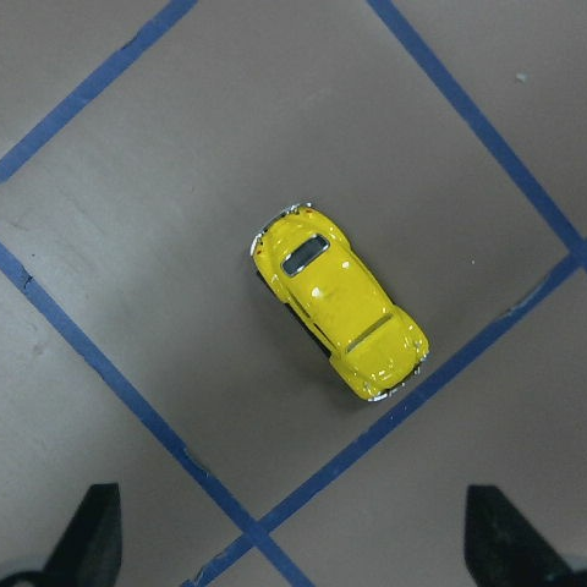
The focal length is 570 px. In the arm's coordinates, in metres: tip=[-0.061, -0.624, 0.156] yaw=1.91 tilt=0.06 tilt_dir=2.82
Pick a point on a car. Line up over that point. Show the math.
Car: pixel (376, 345)
Spot straight below the gripper: (258, 381)
Gap right in the image ~ 0.057 m
Gap up in the image ~ 0.023 m
Image right, in the arm's axes = (cos(yaw), sin(yaw)) = (cos(1.91), sin(1.91)) = (-0.333, 0.943)
Image up, in the arm's axes = (-sin(yaw), cos(yaw)) = (-0.943, -0.333)
Move = gap right * image right + gap up * image up = 0.057 * (-0.333, 0.943) + 0.023 * (-0.943, -0.333) = (-0.041, 0.046) m
New position = tip + move = (-0.061, -0.624) + (-0.041, 0.046) = (-0.102, -0.578) m
Length of the move = sqrt((-0.041)**2 + 0.046**2) = 0.062 m
Lined up to begin with (within 0.02 m)? 0.062 >= 0.02, so no
